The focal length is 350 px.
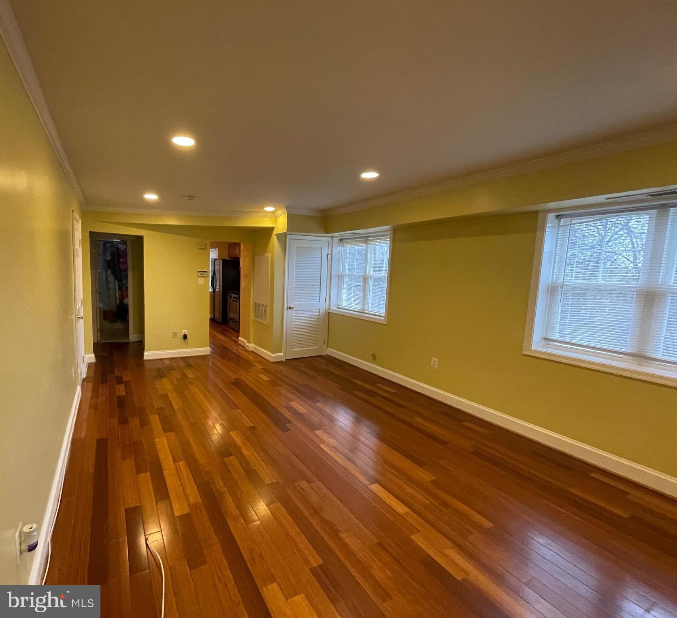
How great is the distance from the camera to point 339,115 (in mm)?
1972

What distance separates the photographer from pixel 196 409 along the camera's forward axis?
3.65m

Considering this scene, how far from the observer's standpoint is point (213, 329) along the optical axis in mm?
8172

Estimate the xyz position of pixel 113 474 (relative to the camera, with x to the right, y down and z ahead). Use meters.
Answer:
(-1.58, 1.16, 2.48)

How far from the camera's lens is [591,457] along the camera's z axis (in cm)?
283

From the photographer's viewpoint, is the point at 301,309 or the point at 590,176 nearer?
the point at 590,176

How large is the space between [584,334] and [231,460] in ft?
10.1

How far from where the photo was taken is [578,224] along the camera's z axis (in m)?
2.99

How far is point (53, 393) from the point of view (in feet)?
7.45

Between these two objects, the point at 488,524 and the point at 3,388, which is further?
the point at 488,524

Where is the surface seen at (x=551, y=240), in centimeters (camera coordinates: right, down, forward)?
(188, -60, 311)

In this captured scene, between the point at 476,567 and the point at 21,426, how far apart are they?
2.21m

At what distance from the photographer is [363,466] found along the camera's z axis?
2686 mm

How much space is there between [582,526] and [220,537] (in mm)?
2122

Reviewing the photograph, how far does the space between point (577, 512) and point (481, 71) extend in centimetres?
260

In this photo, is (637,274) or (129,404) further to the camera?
(129,404)

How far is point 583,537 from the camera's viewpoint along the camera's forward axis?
2.04 meters

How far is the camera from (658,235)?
2562mm

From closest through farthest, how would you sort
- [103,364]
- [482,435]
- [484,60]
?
[484,60] < [482,435] < [103,364]

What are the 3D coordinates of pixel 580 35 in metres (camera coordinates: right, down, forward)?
(0.90, -1.01, 1.31)

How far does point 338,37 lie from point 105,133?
1827mm

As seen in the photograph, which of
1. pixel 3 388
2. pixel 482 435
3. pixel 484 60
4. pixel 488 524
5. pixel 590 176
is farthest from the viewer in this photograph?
pixel 482 435

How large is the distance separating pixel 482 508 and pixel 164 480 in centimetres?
212
